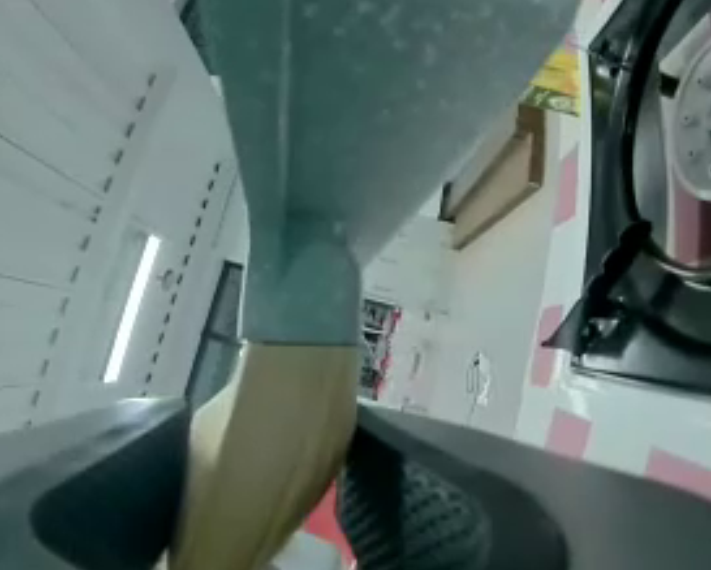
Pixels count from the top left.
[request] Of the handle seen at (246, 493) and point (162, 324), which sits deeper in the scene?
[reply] Point (162, 324)
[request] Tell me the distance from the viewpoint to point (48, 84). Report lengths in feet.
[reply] 5.3 feet
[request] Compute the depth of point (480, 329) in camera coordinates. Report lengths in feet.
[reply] 9.7 feet
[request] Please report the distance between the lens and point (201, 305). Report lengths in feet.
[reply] 15.6 feet
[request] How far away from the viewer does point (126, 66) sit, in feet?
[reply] 7.3 feet
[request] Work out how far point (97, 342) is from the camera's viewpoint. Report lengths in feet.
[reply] 9.1 feet
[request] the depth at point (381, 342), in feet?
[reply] 14.9 feet
